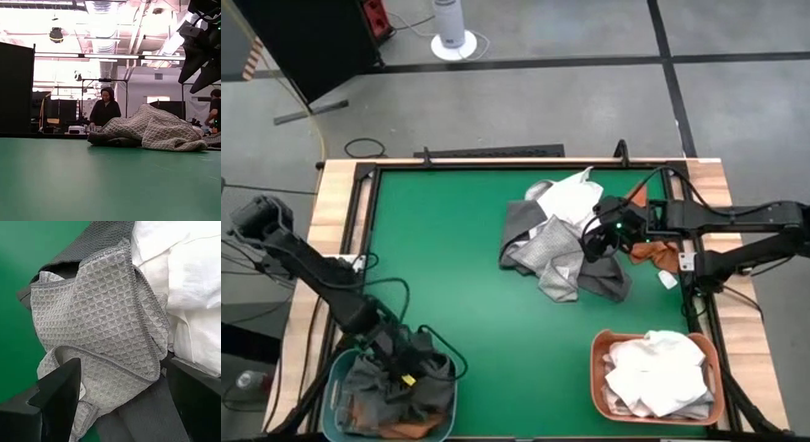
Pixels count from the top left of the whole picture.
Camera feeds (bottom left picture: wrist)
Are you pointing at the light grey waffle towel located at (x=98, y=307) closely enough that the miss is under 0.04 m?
Yep

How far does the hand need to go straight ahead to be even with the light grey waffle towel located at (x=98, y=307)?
Roughly 84 mm.

